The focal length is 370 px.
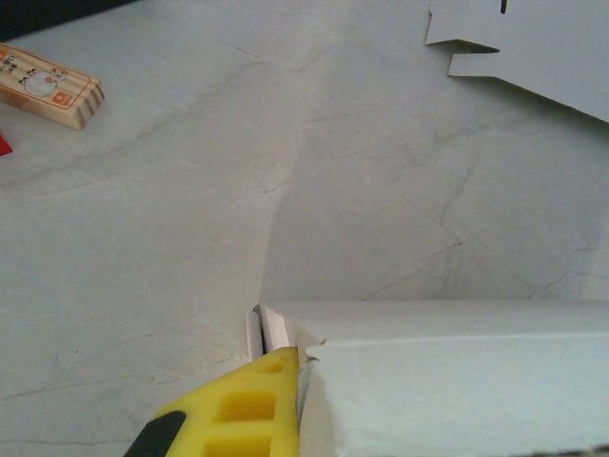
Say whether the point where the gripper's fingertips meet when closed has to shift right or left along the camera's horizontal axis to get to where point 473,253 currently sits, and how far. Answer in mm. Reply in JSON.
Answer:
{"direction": "right", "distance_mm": 111}

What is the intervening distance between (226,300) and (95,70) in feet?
0.55

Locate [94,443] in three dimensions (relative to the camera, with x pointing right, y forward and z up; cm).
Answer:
(-8.7, 15.7, -9.1)

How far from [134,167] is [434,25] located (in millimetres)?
277

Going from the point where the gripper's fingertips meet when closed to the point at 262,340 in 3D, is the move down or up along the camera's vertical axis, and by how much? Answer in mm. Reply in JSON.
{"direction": "down", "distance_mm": 21}

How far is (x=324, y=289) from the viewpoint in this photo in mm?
207

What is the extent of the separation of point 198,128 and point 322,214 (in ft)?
0.31

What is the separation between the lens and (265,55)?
26.9cm

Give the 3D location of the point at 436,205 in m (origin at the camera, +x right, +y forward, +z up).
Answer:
(0.091, 0.248, 0.016)

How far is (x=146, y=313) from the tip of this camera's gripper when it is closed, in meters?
0.12

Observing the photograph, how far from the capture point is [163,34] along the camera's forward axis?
0.840 feet

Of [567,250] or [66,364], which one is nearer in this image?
[66,364]

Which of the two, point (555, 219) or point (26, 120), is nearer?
point (26, 120)

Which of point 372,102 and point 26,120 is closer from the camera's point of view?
point 26,120

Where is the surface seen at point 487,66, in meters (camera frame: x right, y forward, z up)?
(0.150, 0.293, 0.130)

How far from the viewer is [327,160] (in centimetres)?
24.3

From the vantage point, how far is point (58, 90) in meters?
0.20

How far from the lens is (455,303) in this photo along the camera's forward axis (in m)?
0.22

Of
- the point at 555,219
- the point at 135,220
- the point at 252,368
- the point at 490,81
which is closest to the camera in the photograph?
the point at 252,368

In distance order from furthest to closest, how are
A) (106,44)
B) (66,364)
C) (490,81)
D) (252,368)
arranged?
(490,81) > (106,44) > (66,364) > (252,368)

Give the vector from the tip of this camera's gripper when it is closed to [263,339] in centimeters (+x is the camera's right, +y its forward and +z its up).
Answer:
(-1.9, 9.6, -2.0)

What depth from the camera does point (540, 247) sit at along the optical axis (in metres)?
0.25

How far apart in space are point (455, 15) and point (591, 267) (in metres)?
0.23

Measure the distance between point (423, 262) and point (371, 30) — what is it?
0.658 ft

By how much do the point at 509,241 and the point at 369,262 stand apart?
10.4 centimetres

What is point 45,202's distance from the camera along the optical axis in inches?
7.60

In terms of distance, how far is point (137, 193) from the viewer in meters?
0.21
